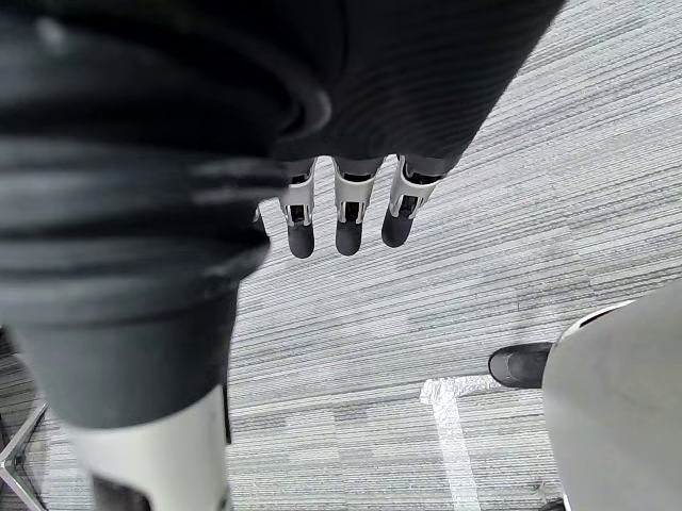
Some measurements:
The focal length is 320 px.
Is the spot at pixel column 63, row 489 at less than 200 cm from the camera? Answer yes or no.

yes

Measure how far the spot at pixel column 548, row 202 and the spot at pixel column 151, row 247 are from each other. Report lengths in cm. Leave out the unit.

59.8

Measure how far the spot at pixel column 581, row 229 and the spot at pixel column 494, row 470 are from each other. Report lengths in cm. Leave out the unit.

39.3

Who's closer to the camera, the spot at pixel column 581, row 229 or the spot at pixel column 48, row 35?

spot at pixel column 48, row 35

